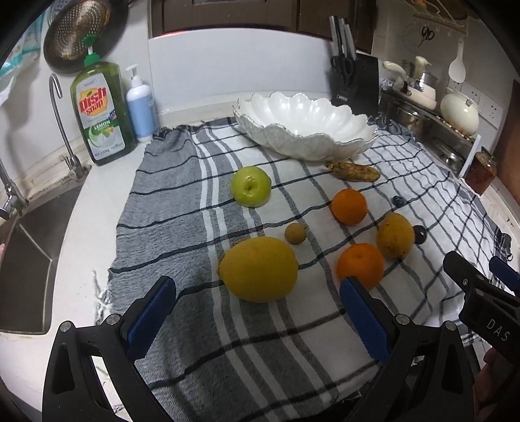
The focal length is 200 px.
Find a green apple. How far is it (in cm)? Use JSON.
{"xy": [250, 182], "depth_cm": 22.1}
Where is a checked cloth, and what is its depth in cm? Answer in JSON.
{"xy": [226, 358], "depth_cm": 13.3}
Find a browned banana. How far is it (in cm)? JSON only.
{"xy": [351, 172], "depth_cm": 27.8}
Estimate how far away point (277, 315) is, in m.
0.16
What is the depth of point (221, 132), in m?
0.40
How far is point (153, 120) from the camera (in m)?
0.36
